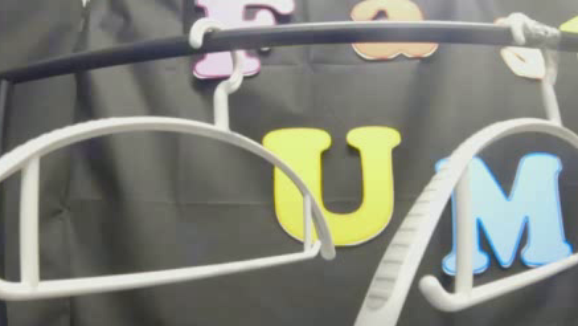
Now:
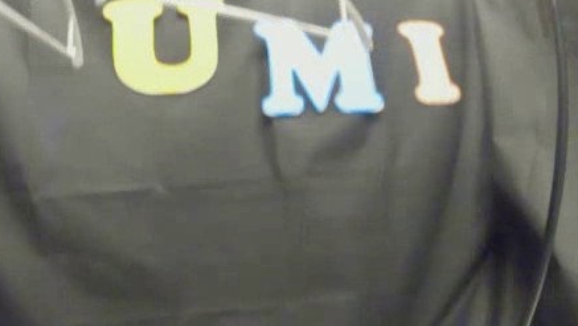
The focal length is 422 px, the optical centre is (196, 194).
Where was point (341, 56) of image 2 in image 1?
[531, 199]
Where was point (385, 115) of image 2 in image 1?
[571, 266]
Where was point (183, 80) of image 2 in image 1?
[353, 229]
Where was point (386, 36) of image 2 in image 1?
[572, 166]
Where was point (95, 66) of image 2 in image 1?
[253, 209]
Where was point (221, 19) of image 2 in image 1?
[398, 155]
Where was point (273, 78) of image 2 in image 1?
[455, 230]
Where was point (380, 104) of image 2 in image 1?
[567, 253]
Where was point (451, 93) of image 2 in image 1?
out of view
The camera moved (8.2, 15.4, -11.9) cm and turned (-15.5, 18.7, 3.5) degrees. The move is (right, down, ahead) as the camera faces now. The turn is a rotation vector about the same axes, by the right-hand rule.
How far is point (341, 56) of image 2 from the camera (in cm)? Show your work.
Match in image 1: (531, 199)
Lens distortion: too large to triangulate
Depth by eye ≈ 102.9 cm
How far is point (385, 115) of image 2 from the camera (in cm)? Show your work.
Match in image 1: (571, 266)
Lens distortion: too large to triangulate
Depth by eye ≈ 101.7 cm
